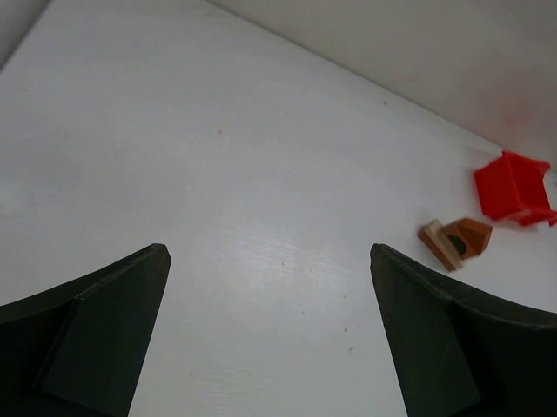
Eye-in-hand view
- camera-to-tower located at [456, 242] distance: 55.9 centimeters.
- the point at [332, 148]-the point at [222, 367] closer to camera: The point at [222, 367].
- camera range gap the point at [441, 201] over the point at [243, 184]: 15.1 centimeters.
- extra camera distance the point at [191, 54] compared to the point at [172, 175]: 7.9 centimeters.
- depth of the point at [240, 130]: 52.8 centimeters.
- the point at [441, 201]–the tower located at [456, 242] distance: 11.7 centimeters.
